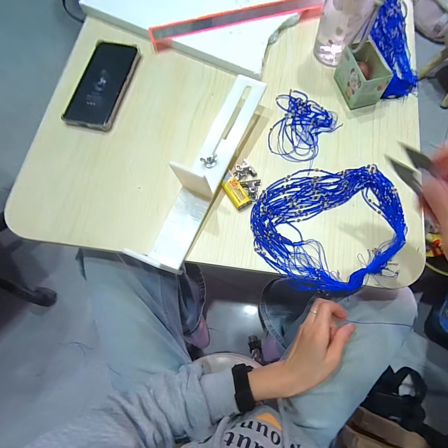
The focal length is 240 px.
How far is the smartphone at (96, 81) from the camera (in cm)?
39.4
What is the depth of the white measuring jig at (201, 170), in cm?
33.4
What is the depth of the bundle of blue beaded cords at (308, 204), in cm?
33.6
